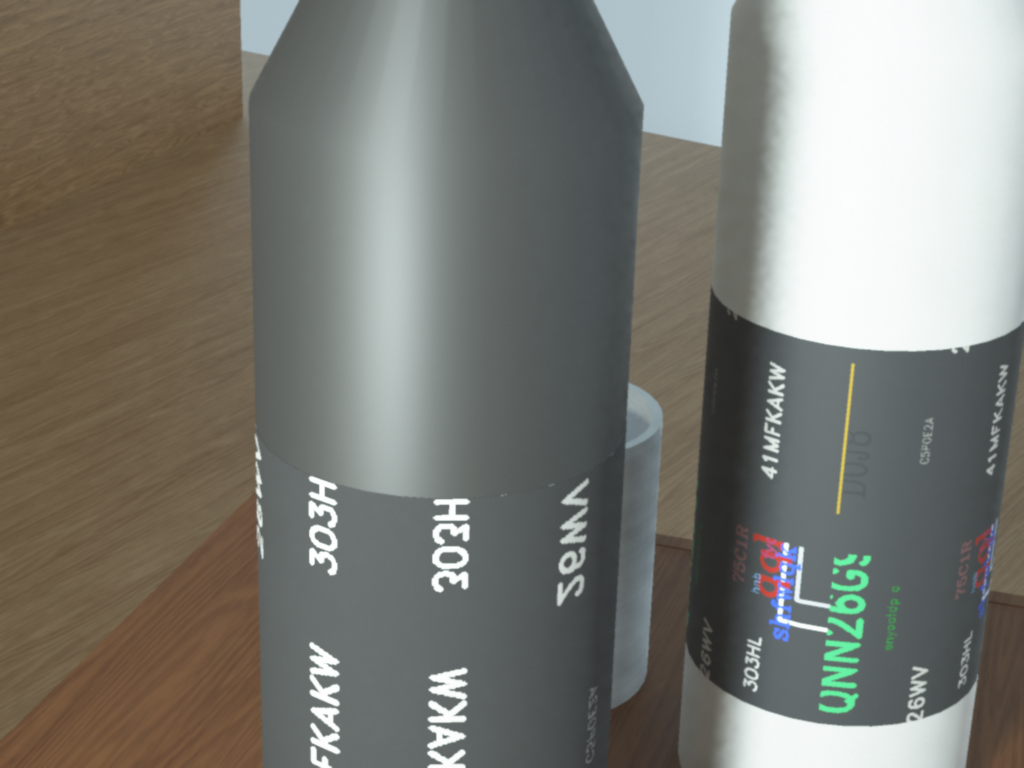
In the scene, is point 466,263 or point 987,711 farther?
point 987,711

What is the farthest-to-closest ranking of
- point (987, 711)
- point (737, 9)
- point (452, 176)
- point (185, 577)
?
point (185, 577)
point (987, 711)
point (737, 9)
point (452, 176)

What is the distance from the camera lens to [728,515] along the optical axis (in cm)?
57.2

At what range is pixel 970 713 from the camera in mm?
603

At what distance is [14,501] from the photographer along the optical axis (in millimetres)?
3421

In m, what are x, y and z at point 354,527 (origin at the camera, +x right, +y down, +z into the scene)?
(-0.035, 0.032, 0.449)

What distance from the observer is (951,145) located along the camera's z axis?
1.672ft

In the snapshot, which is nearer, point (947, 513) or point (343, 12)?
point (343, 12)

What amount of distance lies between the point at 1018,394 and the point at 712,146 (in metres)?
1.742

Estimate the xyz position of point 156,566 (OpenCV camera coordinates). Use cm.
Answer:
(-56.5, 29.0, 322.4)

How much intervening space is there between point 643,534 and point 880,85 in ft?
0.621

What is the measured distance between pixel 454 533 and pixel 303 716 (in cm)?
6.7

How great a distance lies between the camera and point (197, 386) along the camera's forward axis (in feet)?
12.784

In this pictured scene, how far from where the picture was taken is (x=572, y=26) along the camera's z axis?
42.7cm

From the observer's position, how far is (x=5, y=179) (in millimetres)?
4670

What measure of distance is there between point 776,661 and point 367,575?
0.166 m

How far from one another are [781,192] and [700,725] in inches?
6.75

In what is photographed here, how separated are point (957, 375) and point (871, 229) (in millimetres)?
49

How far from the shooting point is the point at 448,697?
1.515 ft

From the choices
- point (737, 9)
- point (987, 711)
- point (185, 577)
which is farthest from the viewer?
point (185, 577)

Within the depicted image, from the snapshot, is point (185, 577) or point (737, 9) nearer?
point (737, 9)

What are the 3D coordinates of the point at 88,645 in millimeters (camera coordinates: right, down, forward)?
(-625, 386, 2993)

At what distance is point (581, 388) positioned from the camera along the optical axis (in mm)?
446
